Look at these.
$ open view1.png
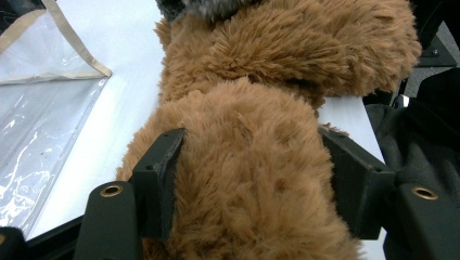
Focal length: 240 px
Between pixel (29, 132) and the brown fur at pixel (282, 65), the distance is 0.280 m.
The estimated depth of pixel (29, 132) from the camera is 0.259 m.
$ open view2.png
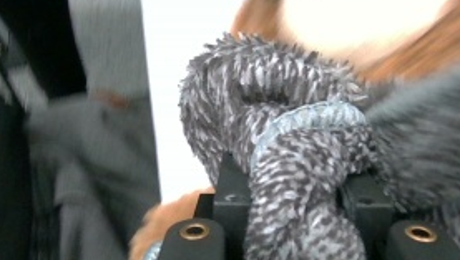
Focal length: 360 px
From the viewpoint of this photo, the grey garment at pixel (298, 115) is 0.090 m away.
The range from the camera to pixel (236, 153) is 0.095 m.
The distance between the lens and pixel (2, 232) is 0.214 m.
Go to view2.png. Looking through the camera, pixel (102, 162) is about 0.320 m away.
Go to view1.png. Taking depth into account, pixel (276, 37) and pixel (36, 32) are 0.432 m apart.
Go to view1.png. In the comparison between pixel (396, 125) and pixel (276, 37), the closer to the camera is pixel (276, 37).
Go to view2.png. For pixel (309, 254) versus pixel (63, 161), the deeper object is pixel (63, 161).
